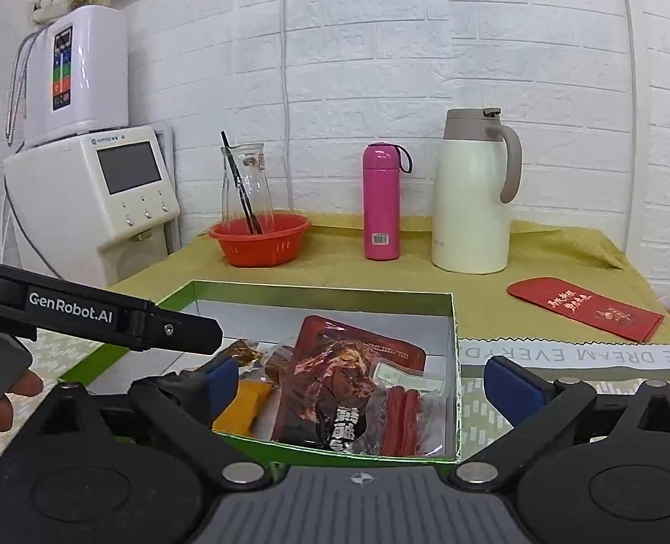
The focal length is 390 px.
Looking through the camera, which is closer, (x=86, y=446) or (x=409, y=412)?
(x=86, y=446)

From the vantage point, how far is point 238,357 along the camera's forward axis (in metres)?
0.347

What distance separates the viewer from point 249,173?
66.1 cm

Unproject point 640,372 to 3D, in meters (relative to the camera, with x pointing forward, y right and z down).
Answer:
(0.293, 0.293, 0.102)

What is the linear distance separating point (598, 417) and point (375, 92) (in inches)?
27.18

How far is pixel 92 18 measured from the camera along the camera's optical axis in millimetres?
573

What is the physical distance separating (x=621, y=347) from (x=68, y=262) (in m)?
0.978

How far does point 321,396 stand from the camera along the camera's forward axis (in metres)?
0.269

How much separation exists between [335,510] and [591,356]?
389mm

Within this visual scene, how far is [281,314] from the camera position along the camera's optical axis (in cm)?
39.9

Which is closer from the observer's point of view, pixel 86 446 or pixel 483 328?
pixel 86 446

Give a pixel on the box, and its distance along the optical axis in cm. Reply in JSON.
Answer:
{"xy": [454, 339], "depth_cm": 27.9}

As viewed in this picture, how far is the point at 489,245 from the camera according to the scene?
1.895 ft

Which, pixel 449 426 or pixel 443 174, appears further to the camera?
pixel 443 174

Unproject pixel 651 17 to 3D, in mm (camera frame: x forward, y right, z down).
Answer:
(435, 566, -464)

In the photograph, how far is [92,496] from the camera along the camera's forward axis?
4.2 centimetres

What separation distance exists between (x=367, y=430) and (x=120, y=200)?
26.52 inches

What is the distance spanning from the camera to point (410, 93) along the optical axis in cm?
64.5
